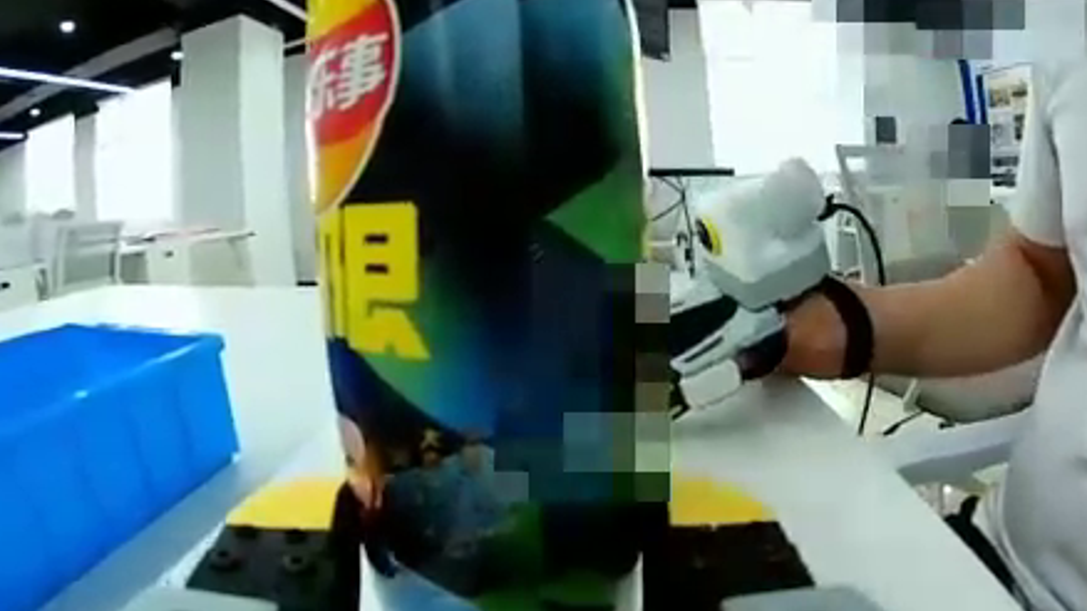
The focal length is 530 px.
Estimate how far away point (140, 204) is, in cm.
459.3
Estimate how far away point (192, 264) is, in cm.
288.2
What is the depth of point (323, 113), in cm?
7.8
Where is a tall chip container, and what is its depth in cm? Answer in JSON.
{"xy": [485, 274], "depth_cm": 7.2}
